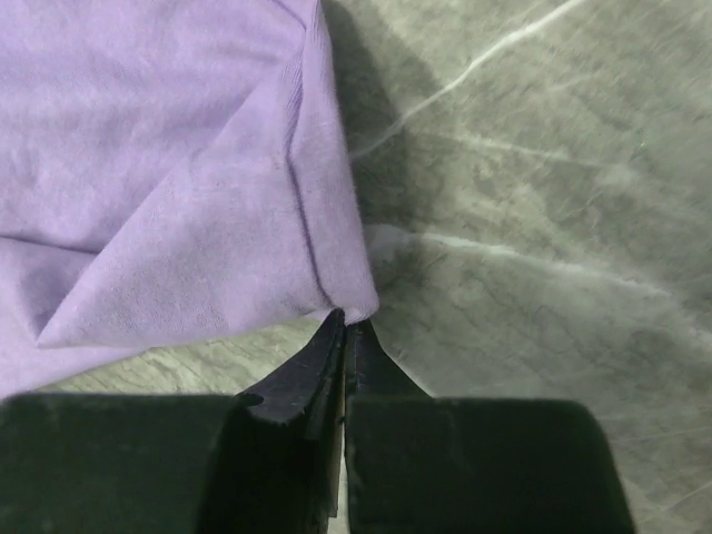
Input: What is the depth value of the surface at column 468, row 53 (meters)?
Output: It's roughly 0.108 meters from the lens.
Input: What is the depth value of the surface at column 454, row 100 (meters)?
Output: It's roughly 0.113 meters from the lens.
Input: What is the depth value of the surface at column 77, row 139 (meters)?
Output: It's roughly 0.148 meters from the lens.
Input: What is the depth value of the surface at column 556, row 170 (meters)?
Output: It's roughly 0.112 meters from the lens.
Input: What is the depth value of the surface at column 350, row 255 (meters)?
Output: It's roughly 0.126 meters from the lens.
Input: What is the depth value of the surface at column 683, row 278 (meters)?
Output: It's roughly 0.113 meters from the lens.
